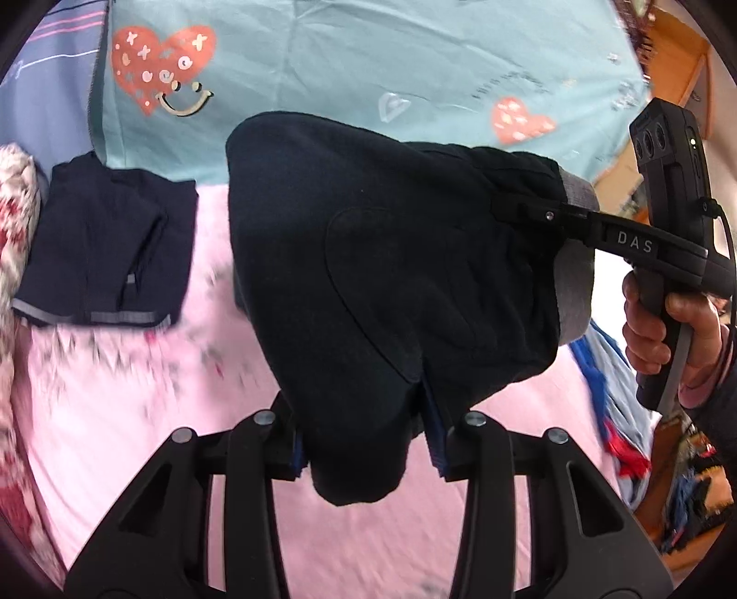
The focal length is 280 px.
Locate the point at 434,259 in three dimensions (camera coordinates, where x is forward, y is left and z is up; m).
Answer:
(0.128, -0.031, 0.016)

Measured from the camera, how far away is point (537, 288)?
144 mm

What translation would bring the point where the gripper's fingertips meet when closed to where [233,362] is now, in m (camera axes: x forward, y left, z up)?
(0.129, 0.137, -0.035)

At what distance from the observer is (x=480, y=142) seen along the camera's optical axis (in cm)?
41.3

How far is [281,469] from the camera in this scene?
6.2 centimetres

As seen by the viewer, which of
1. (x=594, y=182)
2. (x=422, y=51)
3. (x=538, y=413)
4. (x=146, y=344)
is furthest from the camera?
(x=594, y=182)

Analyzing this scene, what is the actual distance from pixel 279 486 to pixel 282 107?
425 mm

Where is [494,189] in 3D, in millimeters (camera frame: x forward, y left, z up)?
(136, -68, 56)

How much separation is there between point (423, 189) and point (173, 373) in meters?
0.273

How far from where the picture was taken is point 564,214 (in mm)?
116

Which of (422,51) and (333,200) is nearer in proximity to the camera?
(333,200)

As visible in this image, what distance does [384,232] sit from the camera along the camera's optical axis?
11.7 centimetres

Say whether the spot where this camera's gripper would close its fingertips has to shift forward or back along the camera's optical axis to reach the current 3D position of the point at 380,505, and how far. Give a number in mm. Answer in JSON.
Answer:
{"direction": "forward", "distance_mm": 100}

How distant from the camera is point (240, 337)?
10.85 inches

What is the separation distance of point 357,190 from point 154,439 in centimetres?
27.6

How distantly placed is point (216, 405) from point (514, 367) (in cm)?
25.3

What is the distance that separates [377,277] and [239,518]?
0.303 feet

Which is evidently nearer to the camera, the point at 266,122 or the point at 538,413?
the point at 266,122

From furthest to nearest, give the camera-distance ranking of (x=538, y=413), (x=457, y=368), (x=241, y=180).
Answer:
1. (x=538, y=413)
2. (x=457, y=368)
3. (x=241, y=180)

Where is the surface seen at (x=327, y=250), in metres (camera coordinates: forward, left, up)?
(0.100, 0.015, 0.015)

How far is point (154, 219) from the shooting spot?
0.808ft

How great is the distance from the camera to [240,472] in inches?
2.01

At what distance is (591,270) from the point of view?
133 millimetres

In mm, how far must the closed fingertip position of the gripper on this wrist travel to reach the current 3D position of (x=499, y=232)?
99

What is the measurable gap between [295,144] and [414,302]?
8.3cm

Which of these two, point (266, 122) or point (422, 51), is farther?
point (422, 51)

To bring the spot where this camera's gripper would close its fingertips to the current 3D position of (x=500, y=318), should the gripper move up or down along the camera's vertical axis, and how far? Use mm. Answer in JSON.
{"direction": "up", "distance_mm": 22}
